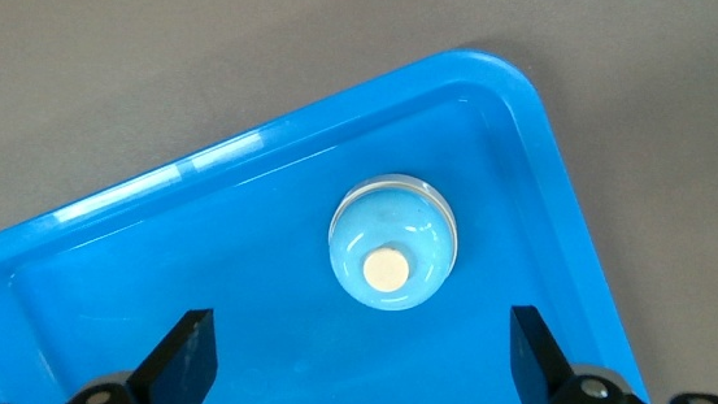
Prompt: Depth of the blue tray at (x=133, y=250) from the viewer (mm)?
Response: 274

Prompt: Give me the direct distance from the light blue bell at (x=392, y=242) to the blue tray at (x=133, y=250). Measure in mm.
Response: 153

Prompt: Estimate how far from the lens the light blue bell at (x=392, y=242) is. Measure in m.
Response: 0.221

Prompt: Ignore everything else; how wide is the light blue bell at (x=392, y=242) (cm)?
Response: 6.1

